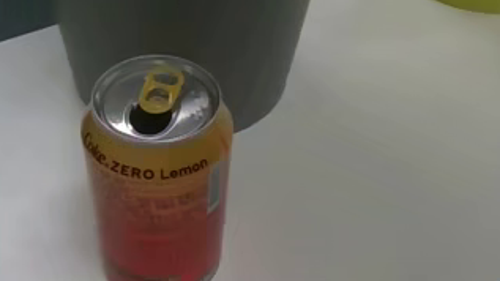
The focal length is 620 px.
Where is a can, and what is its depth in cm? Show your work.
Pixel: (158, 152)
Edge pixels: (90, 179), (226, 179)
Size in pixels = 226 − 90 = 136 px
True size ≈ 5.9 cm
Depth = focal length × true size ÷ size in pixels = 620 × 5.9 ÷ 136 = 26.9 cm
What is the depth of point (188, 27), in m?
0.340
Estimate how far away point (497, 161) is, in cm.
43.2
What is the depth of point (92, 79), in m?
0.391
